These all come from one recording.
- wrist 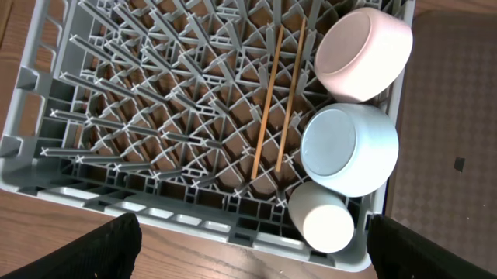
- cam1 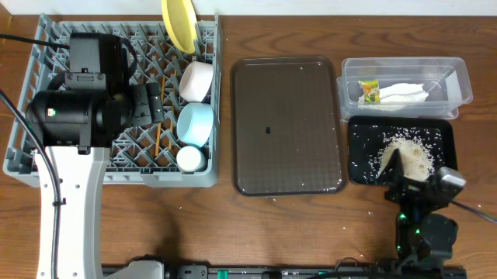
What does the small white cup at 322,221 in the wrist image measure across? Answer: 6.1 cm
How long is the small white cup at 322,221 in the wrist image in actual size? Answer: 9.7 cm
